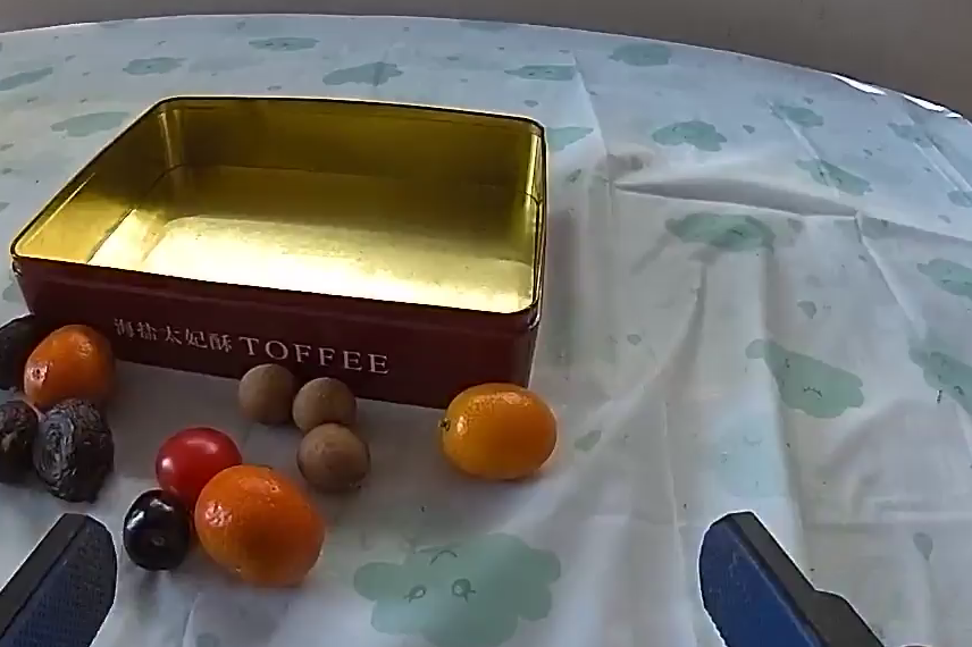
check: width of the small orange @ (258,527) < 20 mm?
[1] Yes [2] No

[2] No

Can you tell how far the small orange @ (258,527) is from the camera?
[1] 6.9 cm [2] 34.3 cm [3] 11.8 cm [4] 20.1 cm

[4] 20.1 cm

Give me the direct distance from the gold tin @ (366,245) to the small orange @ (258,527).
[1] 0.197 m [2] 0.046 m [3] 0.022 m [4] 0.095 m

[1] 0.197 m

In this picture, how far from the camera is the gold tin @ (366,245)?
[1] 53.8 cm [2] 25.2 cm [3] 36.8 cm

[3] 36.8 cm

